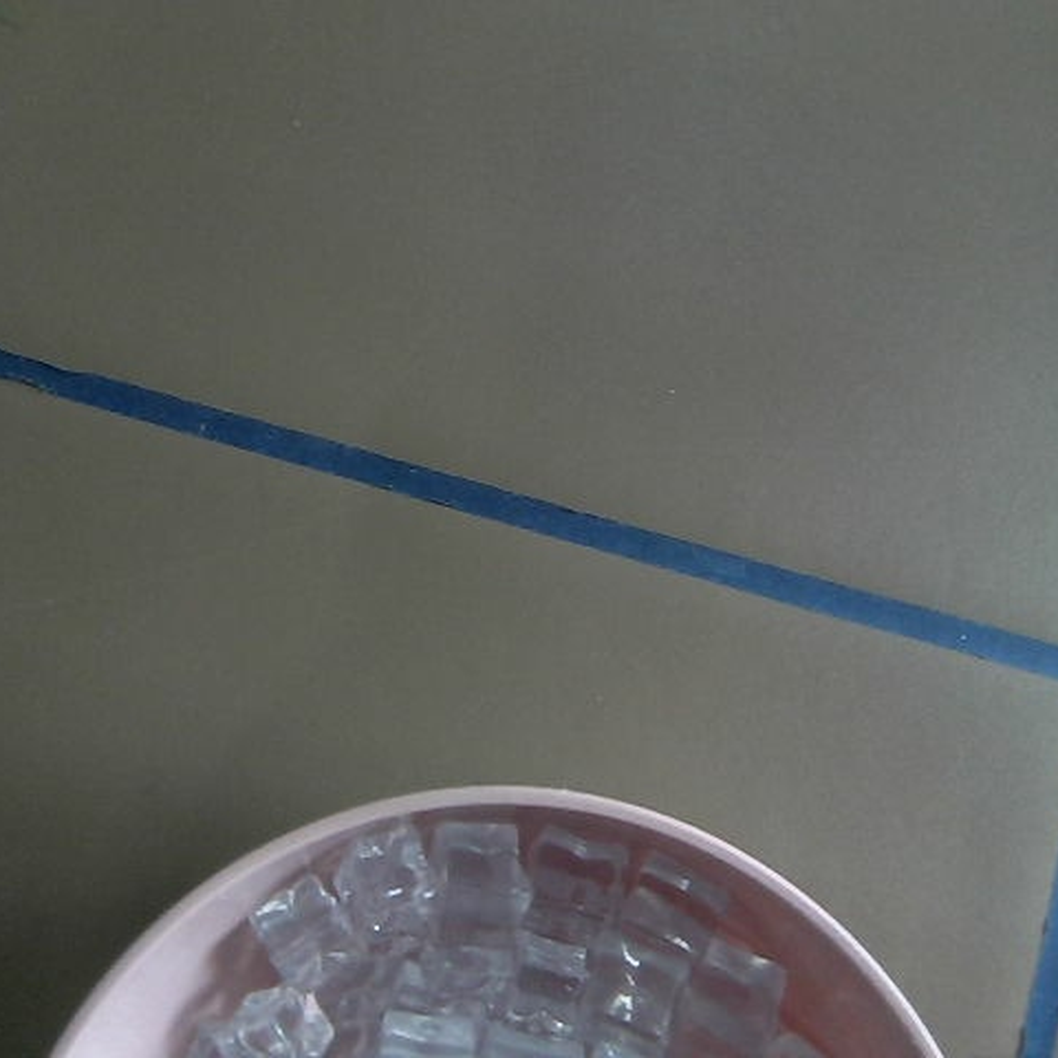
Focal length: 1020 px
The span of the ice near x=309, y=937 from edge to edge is 0.8 in.
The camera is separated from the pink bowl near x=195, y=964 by 9.5 in.
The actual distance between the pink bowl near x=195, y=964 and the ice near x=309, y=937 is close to 1.1 in.
